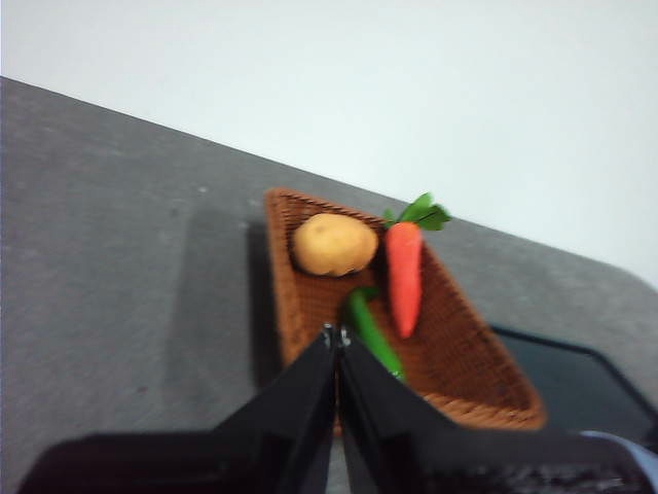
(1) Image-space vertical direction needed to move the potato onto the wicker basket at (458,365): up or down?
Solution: Down.
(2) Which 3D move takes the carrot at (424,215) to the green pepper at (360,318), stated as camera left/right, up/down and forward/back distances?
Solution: 7.9 cm to the left, 9.4 cm down, 14.2 cm back.
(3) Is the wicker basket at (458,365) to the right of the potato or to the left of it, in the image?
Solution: Right.
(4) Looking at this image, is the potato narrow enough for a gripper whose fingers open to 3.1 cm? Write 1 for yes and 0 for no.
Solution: 0
